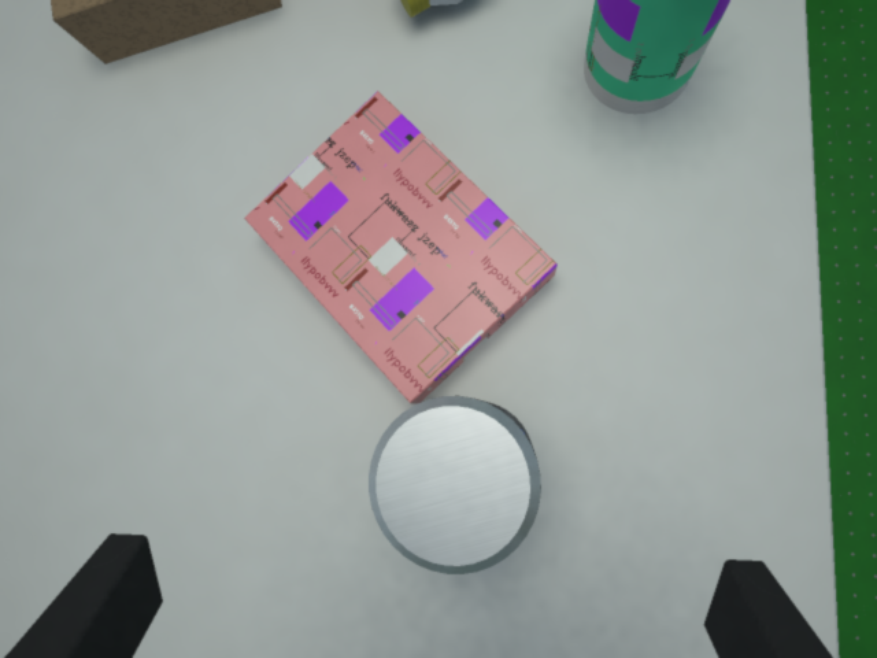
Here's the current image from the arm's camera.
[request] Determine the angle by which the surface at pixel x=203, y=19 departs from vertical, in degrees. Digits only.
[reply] 0
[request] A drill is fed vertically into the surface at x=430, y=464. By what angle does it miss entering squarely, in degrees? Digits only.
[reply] 0
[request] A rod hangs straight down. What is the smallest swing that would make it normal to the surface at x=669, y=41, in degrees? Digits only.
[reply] 90
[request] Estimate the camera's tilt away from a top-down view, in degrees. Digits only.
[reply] 11
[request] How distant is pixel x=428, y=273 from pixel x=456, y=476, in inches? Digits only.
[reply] 5.5
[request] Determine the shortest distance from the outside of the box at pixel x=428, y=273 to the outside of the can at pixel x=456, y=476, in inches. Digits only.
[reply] 0.5
